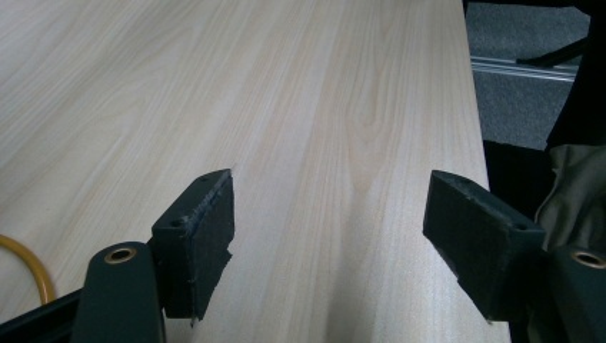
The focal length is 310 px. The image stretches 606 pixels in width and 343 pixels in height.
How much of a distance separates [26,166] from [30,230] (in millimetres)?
50

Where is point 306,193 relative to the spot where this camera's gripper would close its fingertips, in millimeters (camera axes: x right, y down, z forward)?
(-8, 5, 62)

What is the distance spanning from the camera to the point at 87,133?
0.681ft

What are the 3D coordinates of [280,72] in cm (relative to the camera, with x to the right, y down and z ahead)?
(-1.7, -7.6, 23.7)

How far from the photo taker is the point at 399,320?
13.7 centimetres

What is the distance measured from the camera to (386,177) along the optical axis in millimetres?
180

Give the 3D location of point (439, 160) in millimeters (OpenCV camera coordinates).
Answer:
(82, -7, 186)

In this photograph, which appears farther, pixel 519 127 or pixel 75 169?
pixel 519 127

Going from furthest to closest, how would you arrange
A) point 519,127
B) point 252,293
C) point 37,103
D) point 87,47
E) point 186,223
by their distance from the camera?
1. point 519,127
2. point 87,47
3. point 37,103
4. point 252,293
5. point 186,223

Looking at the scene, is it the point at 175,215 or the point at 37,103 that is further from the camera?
the point at 37,103

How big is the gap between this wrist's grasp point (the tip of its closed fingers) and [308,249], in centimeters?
5.4

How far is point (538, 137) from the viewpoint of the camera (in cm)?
105.4

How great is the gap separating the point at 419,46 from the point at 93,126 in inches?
9.90

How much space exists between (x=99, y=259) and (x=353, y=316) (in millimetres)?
109

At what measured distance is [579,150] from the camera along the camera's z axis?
0.298 metres

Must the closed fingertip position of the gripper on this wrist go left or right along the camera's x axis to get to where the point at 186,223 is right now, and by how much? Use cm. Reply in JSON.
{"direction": "left", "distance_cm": 3.6}

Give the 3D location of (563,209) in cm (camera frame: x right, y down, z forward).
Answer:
(23.1, 3.3, 27.3)

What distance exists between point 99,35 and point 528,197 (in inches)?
17.14

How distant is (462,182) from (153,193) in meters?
0.160

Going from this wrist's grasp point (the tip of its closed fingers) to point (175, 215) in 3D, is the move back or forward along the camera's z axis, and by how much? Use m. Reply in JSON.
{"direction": "back", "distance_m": 0.040}

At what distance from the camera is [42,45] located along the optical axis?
0.270 m

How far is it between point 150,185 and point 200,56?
0.124 metres

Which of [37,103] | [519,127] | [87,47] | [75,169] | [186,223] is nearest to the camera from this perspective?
[186,223]

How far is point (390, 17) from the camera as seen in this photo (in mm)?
276

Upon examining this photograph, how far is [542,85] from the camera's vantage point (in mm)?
1202

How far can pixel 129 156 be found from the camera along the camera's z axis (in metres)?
0.195

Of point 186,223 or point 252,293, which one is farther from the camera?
point 252,293
